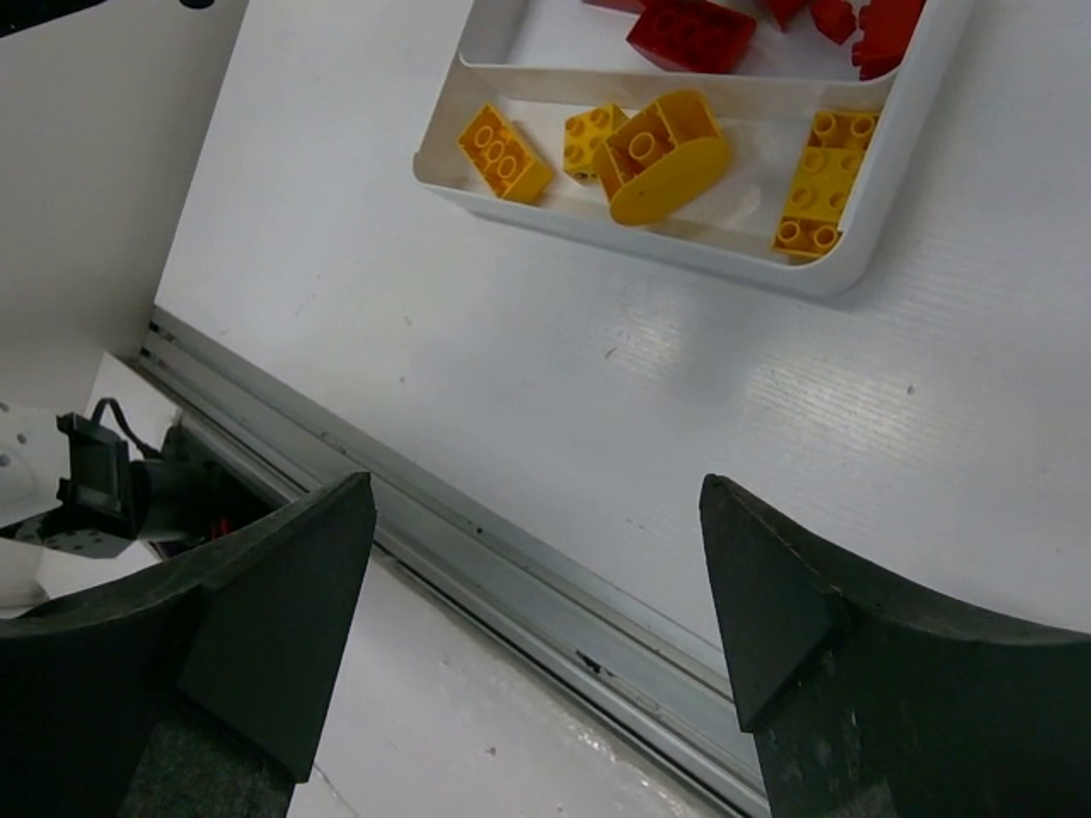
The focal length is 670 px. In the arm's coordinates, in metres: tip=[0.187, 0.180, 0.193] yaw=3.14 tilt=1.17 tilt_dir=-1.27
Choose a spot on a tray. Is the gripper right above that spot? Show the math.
Tray: at (517, 75)
Spot straight below the gripper: (792, 515)
Gap right in the picture ≈ -0.128 m
Gap up in the picture ≈ 0.254 m
Picture right, in the arm's axes = (cos(yaw), sin(yaw)) = (cos(3.14), sin(3.14)) = (-1.000, 0.002)
Picture up, in the arm's axes = (-sin(yaw), cos(yaw)) = (-0.002, -1.000)
Move = gap right × picture right + gap up × picture up = -0.128 × (-1.000, 0.002) + 0.254 × (-0.002, -1.000) = (0.127, -0.254) m
Target = tip + move = (0.187, 0.180) + (0.127, -0.254) = (0.314, -0.074) m
Length of the move = √(0.127² + (-0.254)²) = 0.284 m
Lined up (within 0.02 m)? 0.284 ≥ 0.02, so no
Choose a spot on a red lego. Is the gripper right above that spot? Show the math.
Red lego: at (687, 34)
Spot straight below the gripper: (792, 515)
Gap right in the picture ≈ -0.024 m
Gap up in the picture ≈ 0.234 m
Picture right, in the arm's axes = (cos(yaw), sin(yaw)) = (cos(3.14), sin(3.14)) = (-1.000, 0.002)
Picture up, in the arm's axes = (-sin(yaw), cos(yaw)) = (-0.002, -1.000)
Move = gap right × picture right + gap up × picture up = -0.024 × (-1.000, 0.002) + 0.234 × (-0.002, -1.000) = (0.024, -0.234) m
Target = tip + move = (0.187, 0.180) + (0.024, -0.234) = (0.211, -0.054) m
Length of the move = √(0.024² + (-0.234)²) = 0.235 m
Lined up (within 0.02 m)? 0.235 ≥ 0.02, so no
